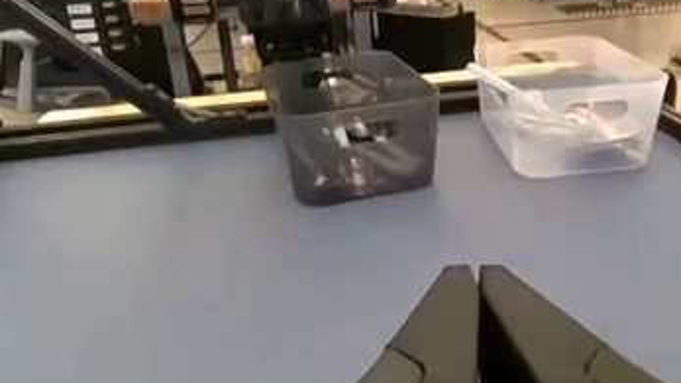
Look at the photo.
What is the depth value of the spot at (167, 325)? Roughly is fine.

Along the camera's viewing axis, the spot at (167, 325) is 42 centimetres out.

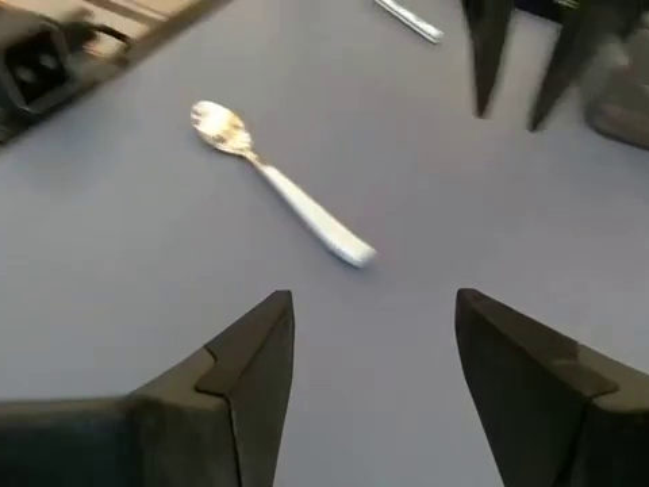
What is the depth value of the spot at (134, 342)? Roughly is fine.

Along the camera's viewing axis, the spot at (134, 342) is 21 centimetres out.

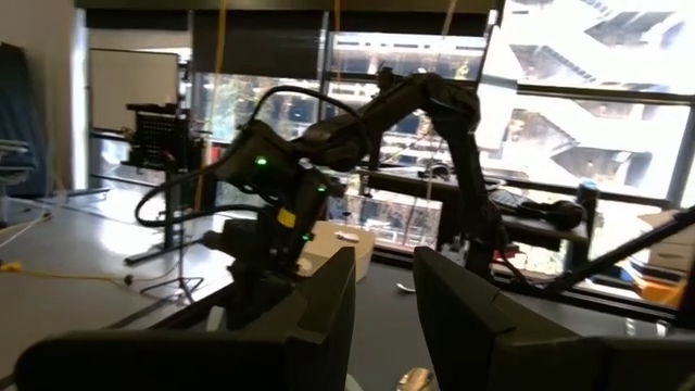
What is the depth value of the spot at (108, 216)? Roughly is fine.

Along the camera's viewing axis, the spot at (108, 216) is 360 centimetres out.

